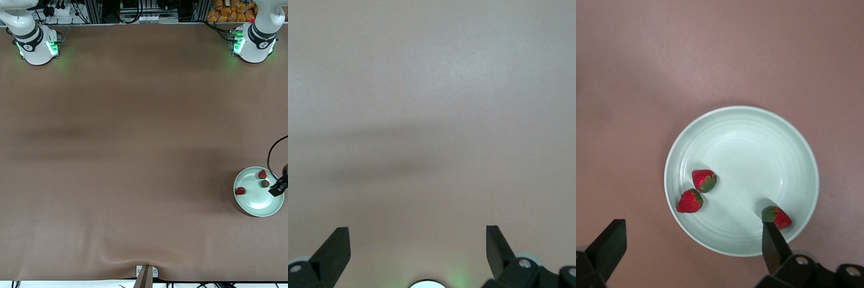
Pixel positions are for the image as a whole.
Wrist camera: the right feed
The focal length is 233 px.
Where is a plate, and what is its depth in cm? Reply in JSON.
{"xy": [755, 150], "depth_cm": 31.3}
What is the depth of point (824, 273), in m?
0.103
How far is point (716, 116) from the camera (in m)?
0.302
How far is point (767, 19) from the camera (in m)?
0.298
